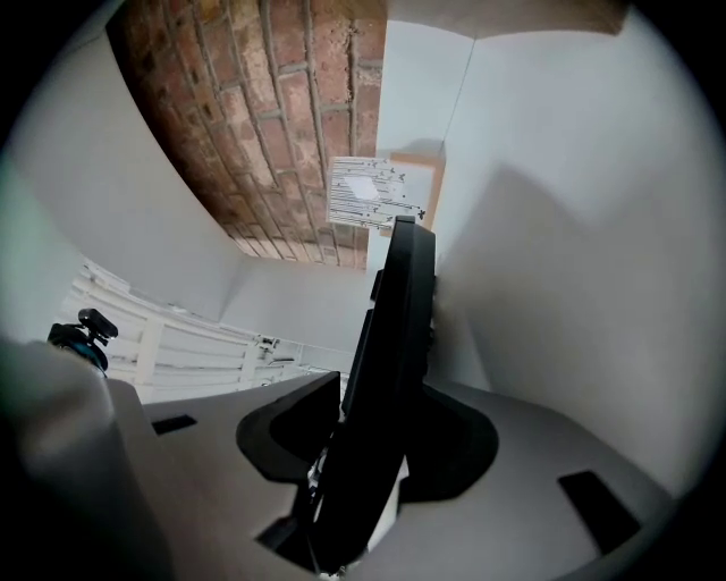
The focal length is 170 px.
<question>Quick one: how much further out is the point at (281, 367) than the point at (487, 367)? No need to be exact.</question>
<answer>3.63 metres.</answer>
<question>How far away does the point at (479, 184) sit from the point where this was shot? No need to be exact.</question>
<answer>0.10 metres.</answer>
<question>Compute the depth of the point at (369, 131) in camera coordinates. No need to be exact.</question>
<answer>0.21 metres.</answer>
